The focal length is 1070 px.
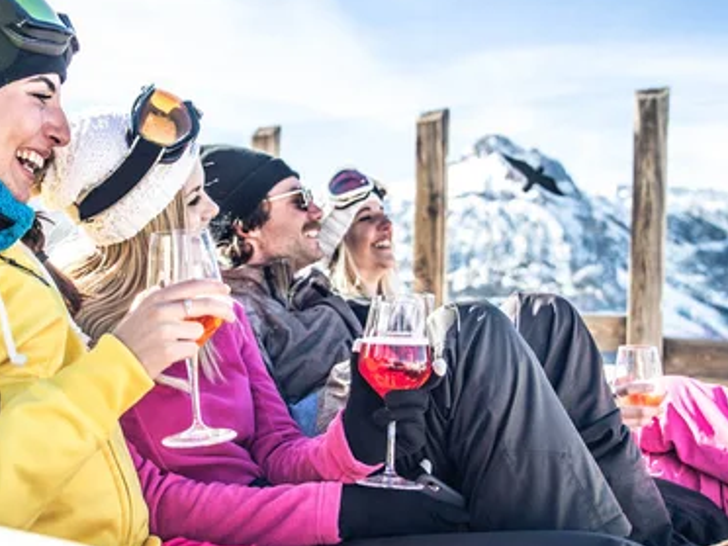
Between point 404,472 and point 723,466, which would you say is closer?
point 404,472

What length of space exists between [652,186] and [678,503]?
505cm

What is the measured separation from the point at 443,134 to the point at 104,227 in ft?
18.8

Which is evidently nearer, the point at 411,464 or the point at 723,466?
the point at 411,464

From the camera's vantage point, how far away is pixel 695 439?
12.5ft

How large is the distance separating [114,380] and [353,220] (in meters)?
3.71

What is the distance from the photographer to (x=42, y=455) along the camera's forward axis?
1464 mm

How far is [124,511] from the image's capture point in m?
1.76

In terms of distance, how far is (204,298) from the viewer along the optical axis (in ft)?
5.54

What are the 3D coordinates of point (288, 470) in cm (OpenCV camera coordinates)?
(-17, 45, 243)

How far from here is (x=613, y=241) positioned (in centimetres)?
1374

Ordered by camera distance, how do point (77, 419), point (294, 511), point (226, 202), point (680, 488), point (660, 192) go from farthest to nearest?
1. point (660, 192)
2. point (226, 202)
3. point (680, 488)
4. point (294, 511)
5. point (77, 419)

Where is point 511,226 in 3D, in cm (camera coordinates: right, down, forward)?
(179, -57, 1323)

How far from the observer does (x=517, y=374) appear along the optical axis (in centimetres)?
230

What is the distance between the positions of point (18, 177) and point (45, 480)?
2.58 feet

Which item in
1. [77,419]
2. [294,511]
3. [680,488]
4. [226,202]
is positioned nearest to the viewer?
[77,419]

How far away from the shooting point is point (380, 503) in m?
2.15

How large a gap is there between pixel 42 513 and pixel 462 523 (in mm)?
916

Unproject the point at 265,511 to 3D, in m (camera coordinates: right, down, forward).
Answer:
(-0.20, 0.48, 2.13)

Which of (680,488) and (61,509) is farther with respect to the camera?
(680,488)

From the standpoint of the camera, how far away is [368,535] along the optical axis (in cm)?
215

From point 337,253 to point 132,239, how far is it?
2.64 meters

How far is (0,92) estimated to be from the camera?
79.3 inches
